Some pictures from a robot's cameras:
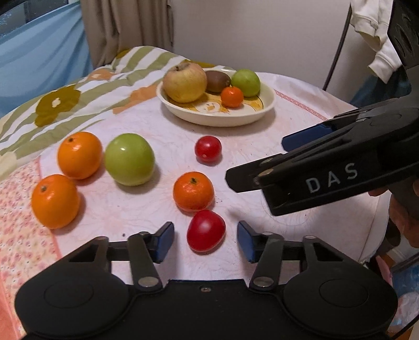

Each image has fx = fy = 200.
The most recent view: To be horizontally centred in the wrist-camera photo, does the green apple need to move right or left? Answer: Right.
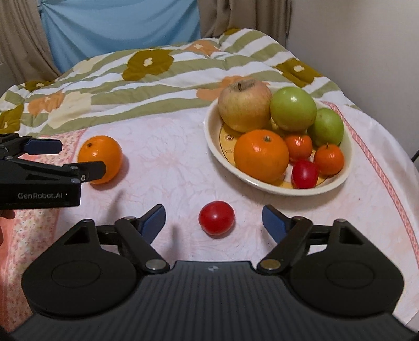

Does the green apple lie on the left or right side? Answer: Right.
